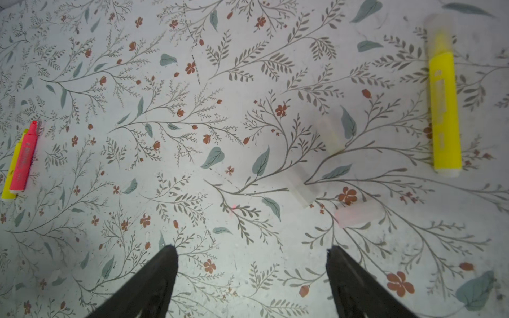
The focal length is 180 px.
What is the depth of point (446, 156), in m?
0.14
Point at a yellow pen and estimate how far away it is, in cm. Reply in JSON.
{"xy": [448, 164], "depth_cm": 14.2}
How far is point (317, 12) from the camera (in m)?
0.20
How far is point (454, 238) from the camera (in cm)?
14.3
